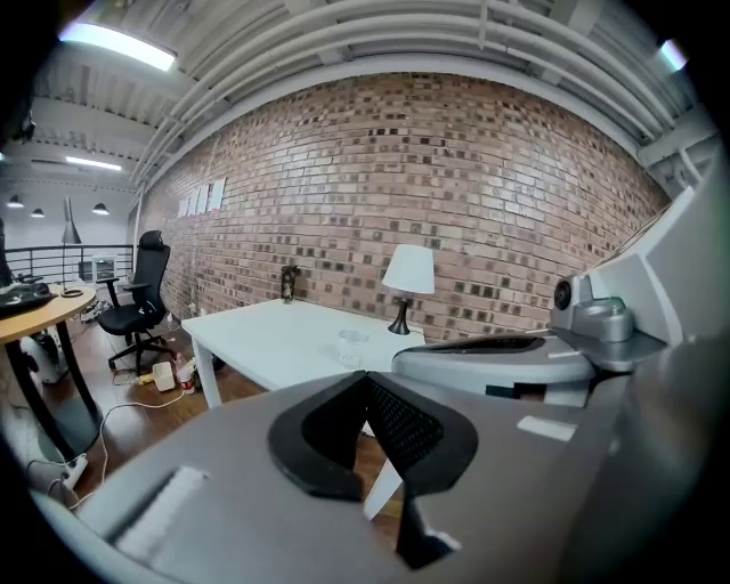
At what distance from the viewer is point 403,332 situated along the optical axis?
722 mm

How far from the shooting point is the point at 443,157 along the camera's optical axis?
71.8 centimetres

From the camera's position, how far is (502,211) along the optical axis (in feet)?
2.212

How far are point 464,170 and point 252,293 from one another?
1.521 metres

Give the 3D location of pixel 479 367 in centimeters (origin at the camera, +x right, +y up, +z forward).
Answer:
(5.3, -3.6, 6.7)

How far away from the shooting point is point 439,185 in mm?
741

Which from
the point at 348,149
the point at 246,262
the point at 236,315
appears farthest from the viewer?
the point at 246,262

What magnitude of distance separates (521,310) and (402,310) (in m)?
0.636

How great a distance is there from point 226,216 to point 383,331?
59.90 inches

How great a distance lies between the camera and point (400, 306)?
73.7cm

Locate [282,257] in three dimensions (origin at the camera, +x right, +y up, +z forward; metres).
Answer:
(-0.515, 0.203, 1.012)

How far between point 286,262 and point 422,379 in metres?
1.076

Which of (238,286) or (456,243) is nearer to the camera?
(456,243)

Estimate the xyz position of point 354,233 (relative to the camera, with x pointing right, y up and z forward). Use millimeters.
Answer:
(-53, 295, 877)

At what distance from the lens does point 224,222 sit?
115.6 cm

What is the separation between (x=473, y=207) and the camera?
0.710 metres

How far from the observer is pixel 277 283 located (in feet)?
3.414

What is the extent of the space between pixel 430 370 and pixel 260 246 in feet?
4.173

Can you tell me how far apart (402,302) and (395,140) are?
88.0cm

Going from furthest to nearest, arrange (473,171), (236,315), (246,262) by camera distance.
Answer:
(246,262) > (473,171) > (236,315)

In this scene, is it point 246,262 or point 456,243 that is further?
point 246,262

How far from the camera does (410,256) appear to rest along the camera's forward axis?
2.068 ft
